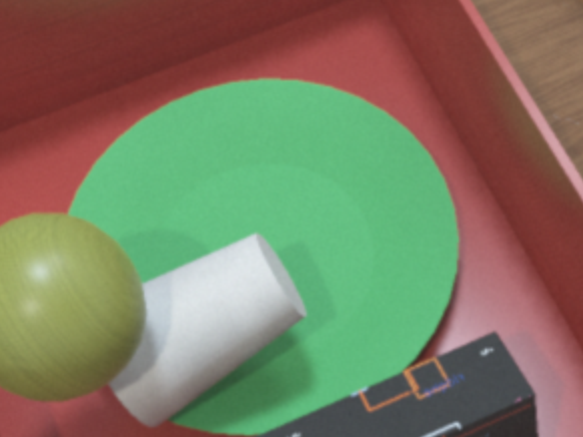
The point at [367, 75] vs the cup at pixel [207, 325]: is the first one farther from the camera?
yes
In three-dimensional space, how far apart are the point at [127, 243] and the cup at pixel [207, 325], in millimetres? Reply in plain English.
Straight-line distance, the point at [127, 243] to the cup at pixel [207, 325]: 128 millimeters.
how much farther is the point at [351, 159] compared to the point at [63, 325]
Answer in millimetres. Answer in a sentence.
The depth of the point at [351, 159] minus the depth of the point at [63, 325] comes out to 190 millimeters.
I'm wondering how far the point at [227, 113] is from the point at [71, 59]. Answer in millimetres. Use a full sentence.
The straight-line distance between the point at [71, 59] and the point at [227, 113] is 92 millimeters.
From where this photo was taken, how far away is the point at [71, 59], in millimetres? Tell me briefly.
The point at [71, 59] is at a depth of 687 millimeters.
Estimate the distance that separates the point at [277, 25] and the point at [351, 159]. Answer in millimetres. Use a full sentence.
Taking depth into account, the point at [277, 25] and the point at [351, 159] are 112 millimeters apart.
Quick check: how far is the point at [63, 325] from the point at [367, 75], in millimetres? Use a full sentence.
The vector from the point at [63, 325] to the point at [367, 75] has a length of 294 millimeters.
